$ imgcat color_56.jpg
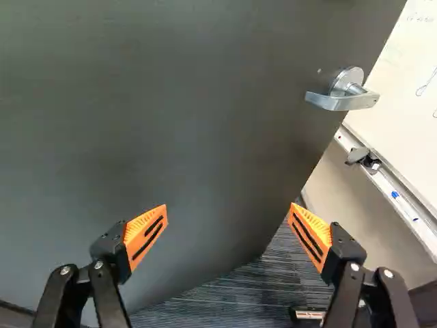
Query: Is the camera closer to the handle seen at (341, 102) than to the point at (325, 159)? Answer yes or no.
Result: yes
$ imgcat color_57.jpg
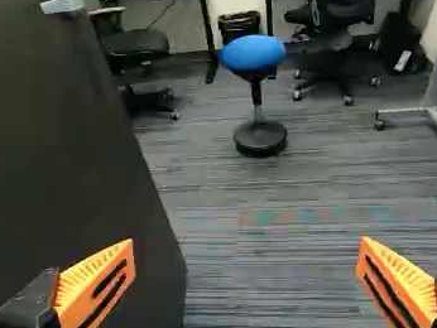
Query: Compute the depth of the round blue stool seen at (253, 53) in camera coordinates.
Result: approx. 141 cm
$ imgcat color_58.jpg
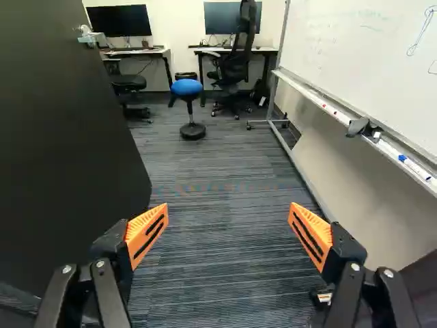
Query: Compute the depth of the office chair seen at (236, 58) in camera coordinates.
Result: approx. 198 cm
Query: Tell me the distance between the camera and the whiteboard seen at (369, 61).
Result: approx. 70 cm
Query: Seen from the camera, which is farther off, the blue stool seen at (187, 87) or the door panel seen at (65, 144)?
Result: the blue stool
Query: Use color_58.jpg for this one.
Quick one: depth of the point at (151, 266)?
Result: approx. 93 cm
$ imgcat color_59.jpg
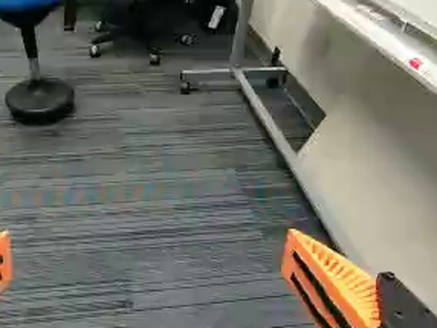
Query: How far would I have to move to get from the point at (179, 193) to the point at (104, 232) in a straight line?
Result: approx. 33 cm
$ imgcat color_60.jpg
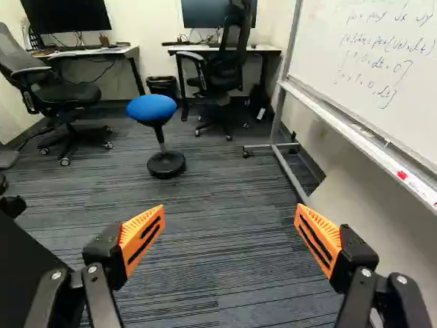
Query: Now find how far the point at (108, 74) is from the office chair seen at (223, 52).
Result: approx. 183 cm
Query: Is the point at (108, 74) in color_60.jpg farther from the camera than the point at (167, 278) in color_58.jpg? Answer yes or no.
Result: yes
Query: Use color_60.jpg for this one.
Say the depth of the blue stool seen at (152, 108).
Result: approx. 114 cm
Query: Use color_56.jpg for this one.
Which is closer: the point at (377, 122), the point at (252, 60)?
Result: the point at (252, 60)
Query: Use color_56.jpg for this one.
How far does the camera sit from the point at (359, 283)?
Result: approx. 9 cm
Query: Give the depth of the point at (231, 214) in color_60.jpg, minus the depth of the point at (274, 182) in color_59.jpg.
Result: -31 cm
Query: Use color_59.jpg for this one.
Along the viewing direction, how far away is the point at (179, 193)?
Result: approx. 137 cm
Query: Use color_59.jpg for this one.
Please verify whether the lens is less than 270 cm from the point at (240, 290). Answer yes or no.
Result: yes
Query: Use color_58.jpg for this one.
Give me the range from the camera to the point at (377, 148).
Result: approx. 65 cm
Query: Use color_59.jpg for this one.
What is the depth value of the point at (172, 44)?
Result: approx. 232 cm
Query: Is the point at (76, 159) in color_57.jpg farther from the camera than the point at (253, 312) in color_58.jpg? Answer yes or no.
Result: no
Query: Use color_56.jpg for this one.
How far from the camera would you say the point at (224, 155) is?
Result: approx. 35 cm
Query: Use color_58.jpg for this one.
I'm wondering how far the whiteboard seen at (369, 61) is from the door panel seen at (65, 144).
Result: approx. 122 cm
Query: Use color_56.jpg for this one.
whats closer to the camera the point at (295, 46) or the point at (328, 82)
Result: the point at (295, 46)
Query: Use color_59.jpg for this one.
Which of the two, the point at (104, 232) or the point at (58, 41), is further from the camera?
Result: the point at (58, 41)
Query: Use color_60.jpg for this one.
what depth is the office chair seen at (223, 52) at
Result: approx. 147 cm
